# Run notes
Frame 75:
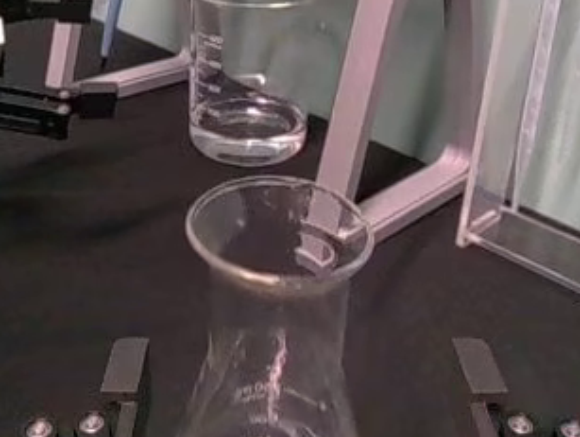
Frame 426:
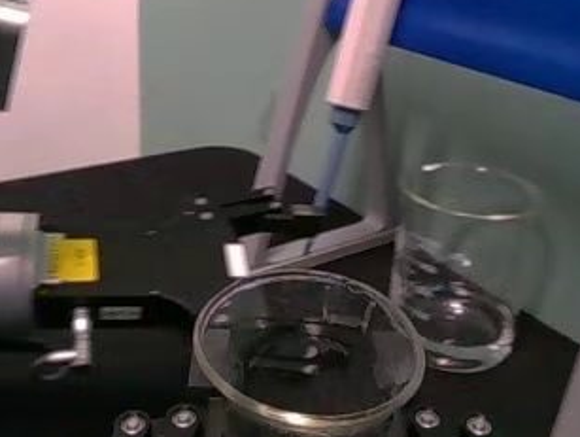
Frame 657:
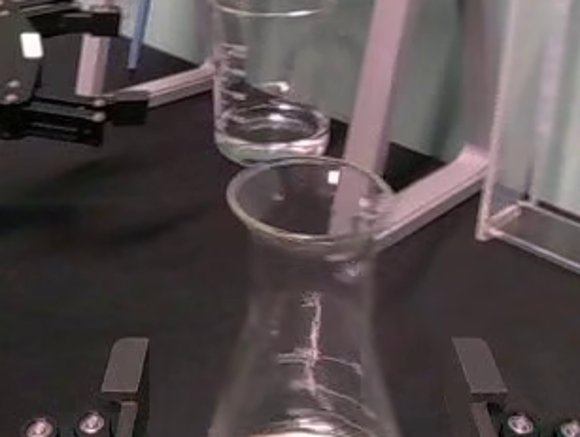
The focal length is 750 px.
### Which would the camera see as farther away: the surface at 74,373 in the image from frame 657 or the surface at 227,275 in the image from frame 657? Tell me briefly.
The surface at 227,275 in the image from frame 657 is deeper.

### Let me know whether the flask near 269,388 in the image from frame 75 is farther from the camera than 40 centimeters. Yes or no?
No

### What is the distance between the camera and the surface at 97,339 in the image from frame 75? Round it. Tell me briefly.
Approximately 36 centimeters.

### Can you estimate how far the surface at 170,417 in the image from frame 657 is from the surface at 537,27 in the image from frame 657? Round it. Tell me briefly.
Best guess: 28 centimeters.

